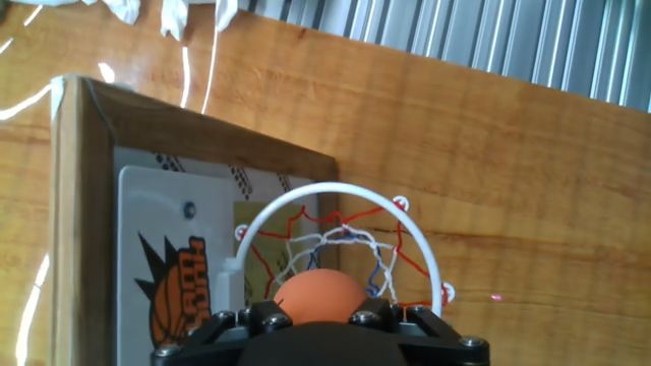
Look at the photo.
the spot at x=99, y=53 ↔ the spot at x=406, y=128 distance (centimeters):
37.1
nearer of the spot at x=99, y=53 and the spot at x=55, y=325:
spot at x=55, y=325
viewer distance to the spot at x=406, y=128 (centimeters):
56.0
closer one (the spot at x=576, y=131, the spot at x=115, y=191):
spot at x=115, y=191
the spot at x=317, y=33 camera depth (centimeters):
56.1
